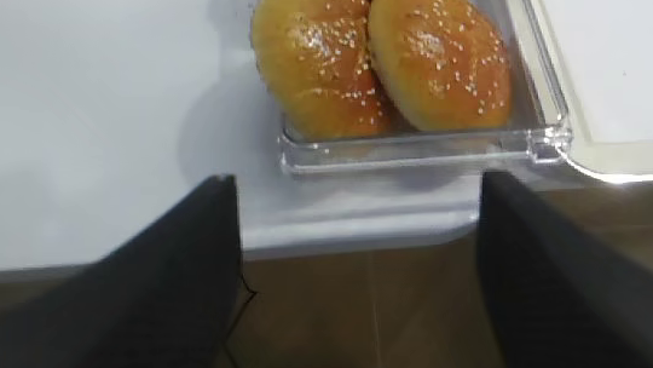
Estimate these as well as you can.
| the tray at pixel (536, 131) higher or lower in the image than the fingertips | Higher. |
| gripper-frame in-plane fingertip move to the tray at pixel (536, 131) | 84 mm to the right; 42 mm down. |
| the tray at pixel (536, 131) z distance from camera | 272 mm. |
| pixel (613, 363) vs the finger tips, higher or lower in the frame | Lower. |
